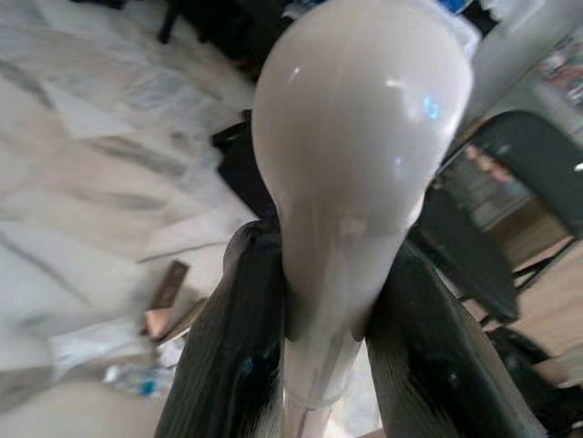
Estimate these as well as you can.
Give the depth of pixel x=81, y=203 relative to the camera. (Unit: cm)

88.0 cm

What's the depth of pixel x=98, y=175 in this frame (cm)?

94.8 cm

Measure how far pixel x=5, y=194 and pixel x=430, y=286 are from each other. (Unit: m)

0.999 m

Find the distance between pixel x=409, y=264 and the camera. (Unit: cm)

7.3 cm

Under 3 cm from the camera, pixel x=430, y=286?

no

